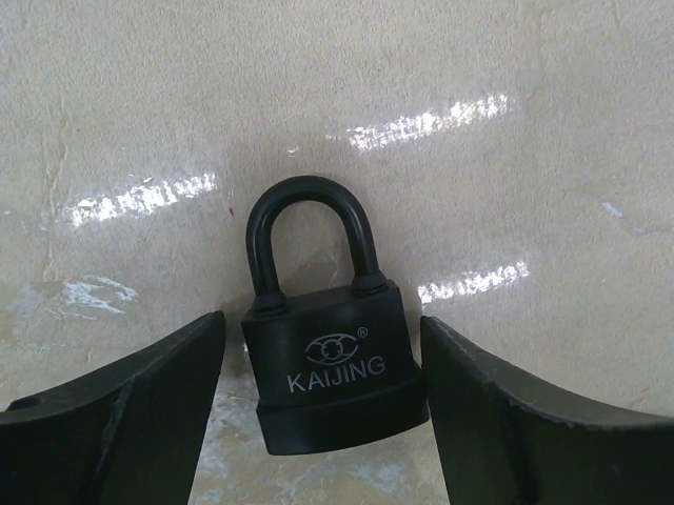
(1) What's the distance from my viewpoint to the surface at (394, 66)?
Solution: 0.138 meters
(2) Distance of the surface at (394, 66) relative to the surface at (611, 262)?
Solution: 0.110 meters
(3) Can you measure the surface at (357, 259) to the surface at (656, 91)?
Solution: 0.123 meters
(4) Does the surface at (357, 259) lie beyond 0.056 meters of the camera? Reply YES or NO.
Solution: YES
